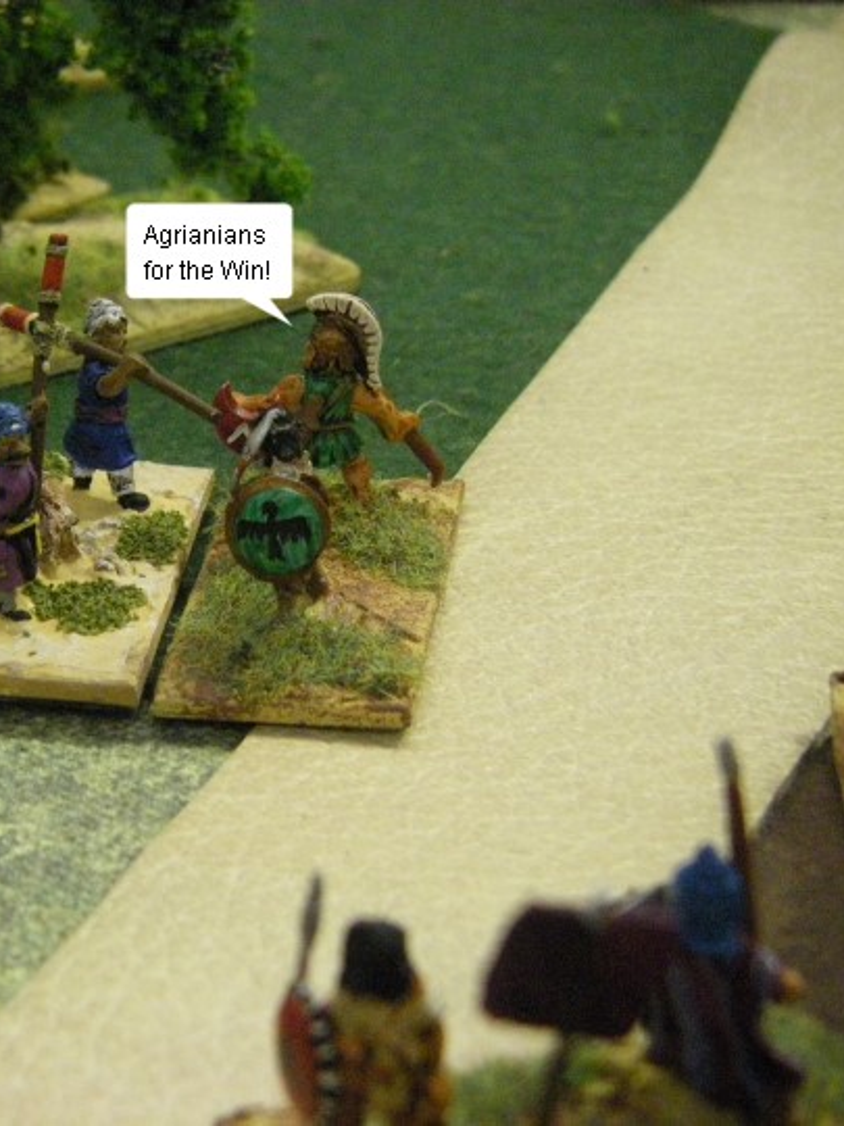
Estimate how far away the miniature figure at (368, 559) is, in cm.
27.4
